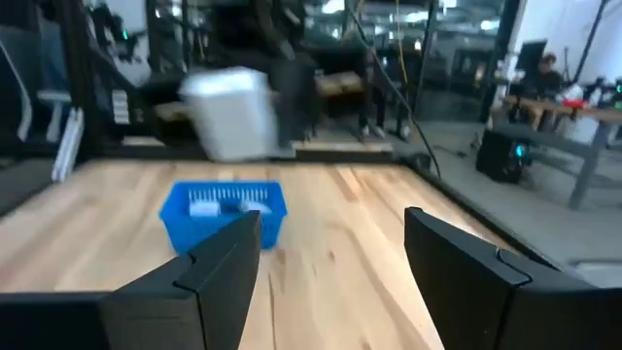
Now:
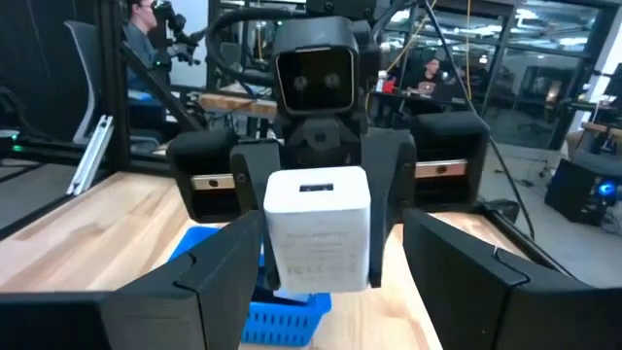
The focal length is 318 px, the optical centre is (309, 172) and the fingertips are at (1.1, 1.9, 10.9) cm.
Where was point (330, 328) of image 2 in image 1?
[290, 237]
